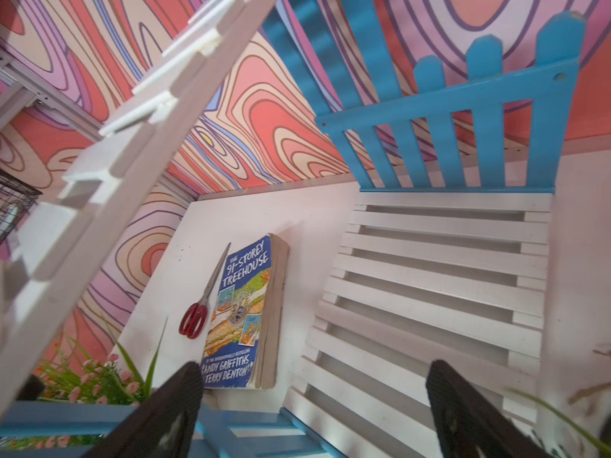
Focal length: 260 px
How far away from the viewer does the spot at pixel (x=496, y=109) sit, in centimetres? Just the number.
19.4
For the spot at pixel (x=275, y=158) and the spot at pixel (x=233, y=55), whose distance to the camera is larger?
spot at pixel (x=275, y=158)
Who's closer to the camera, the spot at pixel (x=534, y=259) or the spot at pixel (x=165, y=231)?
spot at pixel (x=534, y=259)
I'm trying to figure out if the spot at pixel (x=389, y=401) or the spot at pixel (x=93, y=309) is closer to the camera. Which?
spot at pixel (x=389, y=401)
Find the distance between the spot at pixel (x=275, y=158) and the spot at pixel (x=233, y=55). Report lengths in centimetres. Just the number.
42.2
